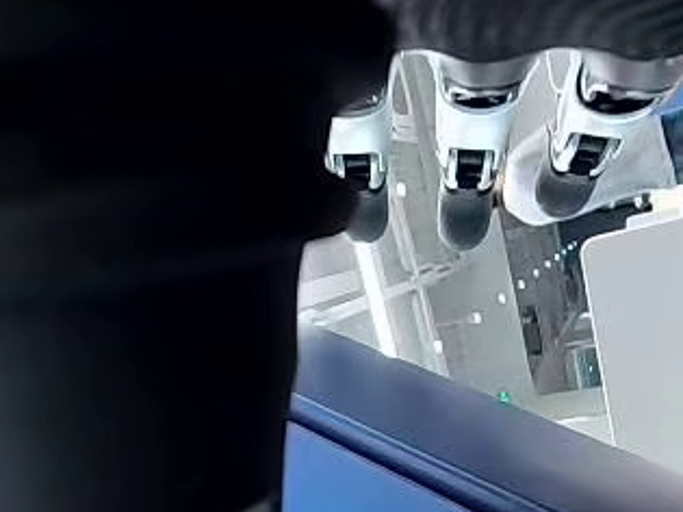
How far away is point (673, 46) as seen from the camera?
0.09 meters

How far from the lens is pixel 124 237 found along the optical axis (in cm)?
5.2

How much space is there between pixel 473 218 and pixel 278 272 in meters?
0.13

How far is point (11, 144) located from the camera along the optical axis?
1.98 inches

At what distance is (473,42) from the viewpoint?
93 millimetres

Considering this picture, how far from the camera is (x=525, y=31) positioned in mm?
93

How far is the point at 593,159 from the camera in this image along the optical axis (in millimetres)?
148

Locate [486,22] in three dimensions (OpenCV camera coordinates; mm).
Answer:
(19, -29, 90)

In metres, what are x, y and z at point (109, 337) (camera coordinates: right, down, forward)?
(-0.019, 0.007, 0.054)

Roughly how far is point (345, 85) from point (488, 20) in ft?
0.11

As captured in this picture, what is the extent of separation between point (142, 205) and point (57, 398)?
0.02m

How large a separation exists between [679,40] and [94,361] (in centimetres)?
8.4

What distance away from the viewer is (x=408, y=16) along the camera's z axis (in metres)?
0.08

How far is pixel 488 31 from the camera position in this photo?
3.62 inches

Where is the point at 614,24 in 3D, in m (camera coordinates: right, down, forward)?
(0.035, -0.029, 0.089)

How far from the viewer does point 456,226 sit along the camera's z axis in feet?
0.62
